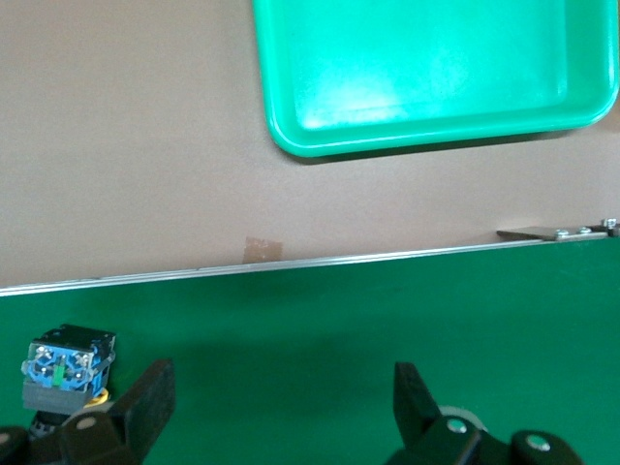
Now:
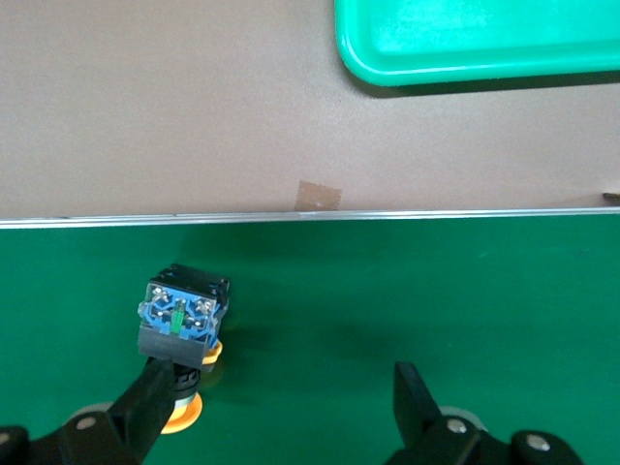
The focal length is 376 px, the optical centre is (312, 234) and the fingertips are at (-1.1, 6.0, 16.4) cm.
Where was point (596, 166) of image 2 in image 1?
[487, 209]
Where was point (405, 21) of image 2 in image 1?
[323, 104]
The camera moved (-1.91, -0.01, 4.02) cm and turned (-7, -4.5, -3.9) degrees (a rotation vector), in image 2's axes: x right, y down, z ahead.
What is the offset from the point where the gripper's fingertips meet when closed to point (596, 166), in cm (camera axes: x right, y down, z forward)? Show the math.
Same point in image 1: (487, 209)
Lens distortion: small
Corrected for the turn = (487, 209) rotated by (7, 4.5, 3.9) degrees = (530, 174)
Parallax in x = 530 - 596 = -66 px
Pixels from centre = 530 - 312 = 218 px
Depth = (focal length * move right - pixels from centre * move ahead) / parallax = (376 * (-1.91) - 218 * 4.02) / (-66) = (-718.16 - 876.36) / (-66) = -1594.52 / (-66) = 24.2 cm
Right of the camera: about 18.5 cm
Down from the camera: about -4.4 cm
From the fingertips = (right, down, depth) - fingertips = (18.5, -4.4, 24.2) - (-1.1, 6.0, 16.4) = (19.6, -10.4, 7.8) cm
Between the fingers? no
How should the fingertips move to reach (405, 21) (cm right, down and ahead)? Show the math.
Same point in image 1: (323, 104)
Lens distortion: small
Corrected for the turn = (323, 104) rotated by (7, 4.5, 3.9) degrees = (365, 51)
Parallax in x = 365 - 405 = -40 px
Pixels from centre = 365 - 312 = 53 px
Depth = (focal length * move right - pixels from centre * move ahead) / parallax = (376 * (-1.91) - 53 * 4.02) / (-40) = (-718.16 - 213.06) / (-40) = -931.22 / (-40) = 23.3 cm
Right of the camera = (x - centre x) * depth / focal length = (405 - 312) * 23.3 / 376 = 5.8 cm
Down from the camera = (y - centre y) * depth / focal length = (21 - 234) * 23.3 / 376 = -13.2 cm
From the fingertips = (right, down, depth) - fingertips = (5.8, -13.2, 23.3) - (-1.1, 6.0, 16.4) = (6.9, -19.2, 6.9) cm
Between the fingers? no
